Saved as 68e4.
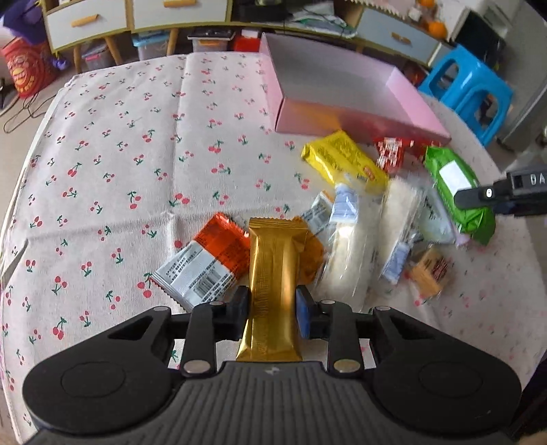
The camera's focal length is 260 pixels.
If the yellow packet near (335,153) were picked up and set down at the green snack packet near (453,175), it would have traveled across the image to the right.
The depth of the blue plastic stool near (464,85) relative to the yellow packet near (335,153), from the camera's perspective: farther.
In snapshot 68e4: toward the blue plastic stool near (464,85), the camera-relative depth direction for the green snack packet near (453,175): farther
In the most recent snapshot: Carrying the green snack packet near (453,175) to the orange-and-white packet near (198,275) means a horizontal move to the left in the frame.
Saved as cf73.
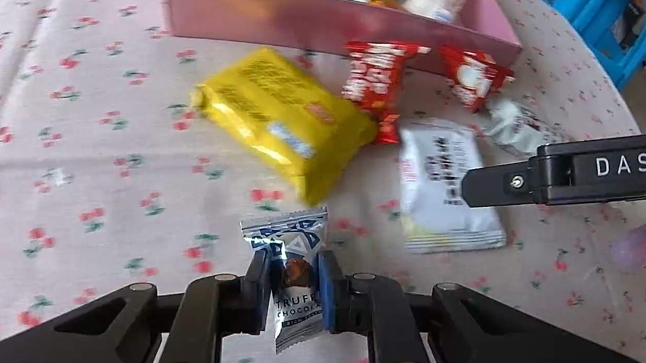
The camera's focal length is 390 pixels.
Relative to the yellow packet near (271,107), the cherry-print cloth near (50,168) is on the left in the image.
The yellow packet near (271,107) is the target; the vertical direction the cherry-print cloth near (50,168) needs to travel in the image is up.
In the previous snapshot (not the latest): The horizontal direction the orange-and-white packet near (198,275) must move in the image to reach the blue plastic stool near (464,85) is right.
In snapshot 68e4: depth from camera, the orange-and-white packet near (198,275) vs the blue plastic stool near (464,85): closer
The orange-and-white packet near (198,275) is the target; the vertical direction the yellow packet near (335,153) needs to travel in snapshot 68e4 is down.
